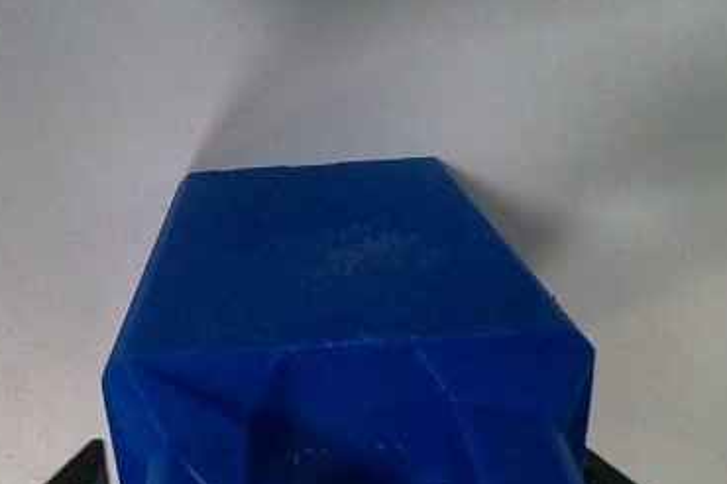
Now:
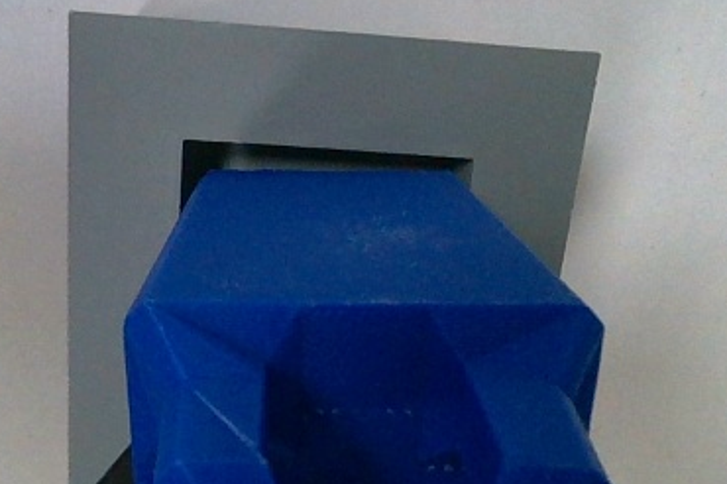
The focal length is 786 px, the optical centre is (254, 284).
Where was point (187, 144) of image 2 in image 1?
moved
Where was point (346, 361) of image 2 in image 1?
moved
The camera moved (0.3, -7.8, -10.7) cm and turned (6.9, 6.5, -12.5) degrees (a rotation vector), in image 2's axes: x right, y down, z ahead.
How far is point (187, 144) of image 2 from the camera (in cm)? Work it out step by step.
Same point in image 1: it moved, so can't triangulate
Depth by eye ≈ 13.4 cm
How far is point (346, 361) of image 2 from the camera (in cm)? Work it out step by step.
Same point in image 1: it moved, so can't triangulate
Depth by eye ≈ 7.2 cm
